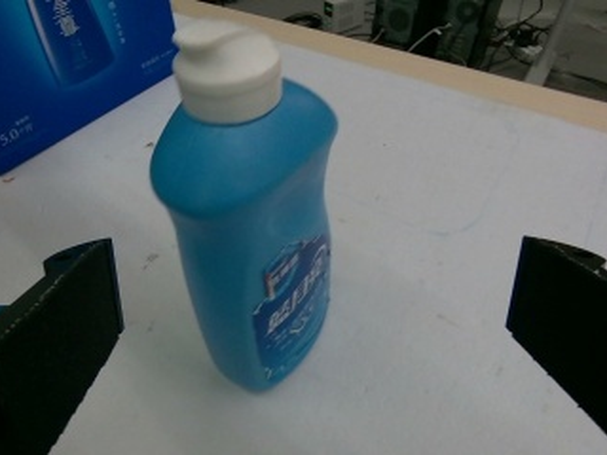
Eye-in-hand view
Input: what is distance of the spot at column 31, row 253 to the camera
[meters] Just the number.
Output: 0.311
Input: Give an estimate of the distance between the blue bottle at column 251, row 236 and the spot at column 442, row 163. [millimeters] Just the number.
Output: 268
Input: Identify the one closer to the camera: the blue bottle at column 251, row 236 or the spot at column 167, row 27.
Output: blue bottle at column 251, row 236
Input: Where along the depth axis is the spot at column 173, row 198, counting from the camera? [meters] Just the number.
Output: 0.143
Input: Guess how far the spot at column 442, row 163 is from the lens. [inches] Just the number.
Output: 14.7
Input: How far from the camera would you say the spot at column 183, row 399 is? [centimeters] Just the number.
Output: 24.0
